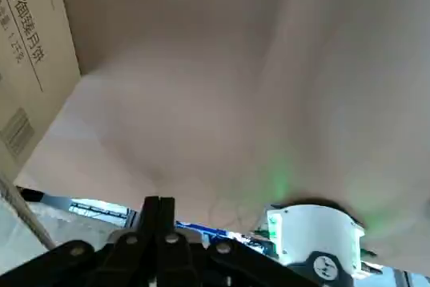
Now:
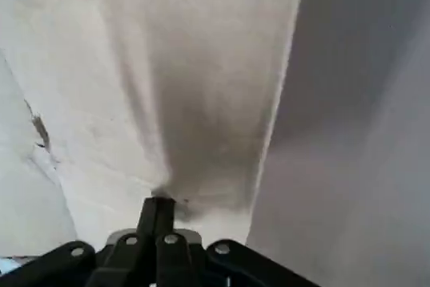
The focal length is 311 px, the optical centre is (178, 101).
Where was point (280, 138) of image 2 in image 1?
[88, 63]
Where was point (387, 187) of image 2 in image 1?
[168, 103]
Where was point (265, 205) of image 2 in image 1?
[101, 121]
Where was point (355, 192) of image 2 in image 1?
[152, 108]
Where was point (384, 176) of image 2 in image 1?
[164, 94]
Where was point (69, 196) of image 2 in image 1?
out of view
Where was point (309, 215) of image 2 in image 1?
[132, 128]
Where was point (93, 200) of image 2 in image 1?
out of view
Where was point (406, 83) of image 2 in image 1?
[146, 21]
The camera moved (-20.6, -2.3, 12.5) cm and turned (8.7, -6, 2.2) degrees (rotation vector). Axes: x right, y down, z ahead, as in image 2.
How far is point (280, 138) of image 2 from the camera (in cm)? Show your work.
Match in image 1: (88, 63)
Lens distortion: small
Corrected for the turn = (88, 63) rotated by (-8.7, 6, -2.2) degrees = (122, 114)
Parallax in x = 122 - 280 = -158 px
Pixels from centre = 122 - 178 = -56 px
Depth = (focal length · move right - pixels from centre · move ahead) / parallax = (311 · (-20.6) - (-56) · 12.5) / (-158) = (-6406.6 - (-700)) / (-158) = -5706.6 / (-158) = 36.1 cm
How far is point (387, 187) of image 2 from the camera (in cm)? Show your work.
Match in image 1: (168, 103)
Lens distortion: small
Corrected for the turn = (168, 103) rotated by (-8.7, 6, -2.2) degrees = (202, 150)
Parallax in x = 202 - 387 = -185 px
Pixels from centre = 202 - 178 = 24 px
Depth = (focal length · move right - pixels from centre · move ahead) / parallax = (311 · (-20.6) - 24 · 12.5) / (-185) = (-6406.6 - 300) / (-185) = -6706.6 / (-185) = 36.3 cm
